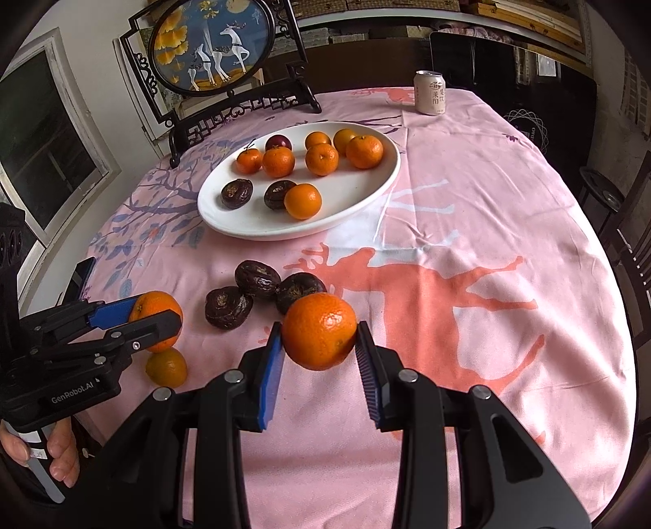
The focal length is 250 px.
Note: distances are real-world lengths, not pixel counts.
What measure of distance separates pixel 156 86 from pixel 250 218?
1.720ft

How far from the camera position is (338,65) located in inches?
35.64

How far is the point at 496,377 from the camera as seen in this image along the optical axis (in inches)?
5.08

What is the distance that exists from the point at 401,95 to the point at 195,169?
0.522m

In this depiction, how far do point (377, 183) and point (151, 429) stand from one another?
27.4 cm

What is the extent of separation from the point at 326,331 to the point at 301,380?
0.082m

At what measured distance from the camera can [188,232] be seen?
303 mm

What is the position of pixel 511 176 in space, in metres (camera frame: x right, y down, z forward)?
(0.245, -0.116, 0.240)

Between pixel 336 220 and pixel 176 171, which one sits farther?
pixel 176 171

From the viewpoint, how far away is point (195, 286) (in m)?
0.240

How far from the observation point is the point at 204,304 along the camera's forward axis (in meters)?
0.223

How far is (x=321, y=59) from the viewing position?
0.900 metres

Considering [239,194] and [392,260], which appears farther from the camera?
[239,194]

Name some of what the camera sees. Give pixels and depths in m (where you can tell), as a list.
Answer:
- black stand [212,45]
- drink can [430,92]: 0.362 m

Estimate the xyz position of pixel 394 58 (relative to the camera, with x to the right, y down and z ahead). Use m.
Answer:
(0.325, -0.940, 0.812)

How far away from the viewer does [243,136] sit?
1.571 ft

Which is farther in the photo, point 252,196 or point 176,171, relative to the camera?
point 176,171

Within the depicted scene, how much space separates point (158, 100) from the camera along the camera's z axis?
1.061 m
